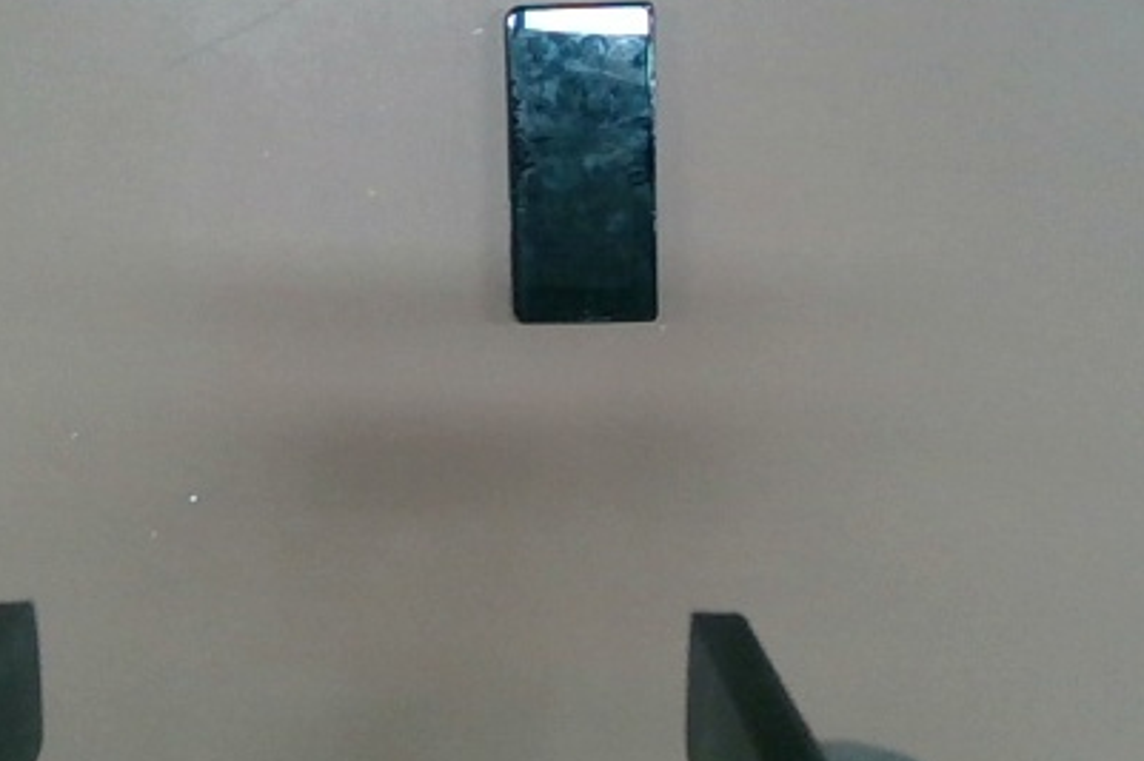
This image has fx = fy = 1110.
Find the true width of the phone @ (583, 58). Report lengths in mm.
~71 mm
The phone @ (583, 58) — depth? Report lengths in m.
~0.533 m
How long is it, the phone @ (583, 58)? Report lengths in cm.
~15.5 cm
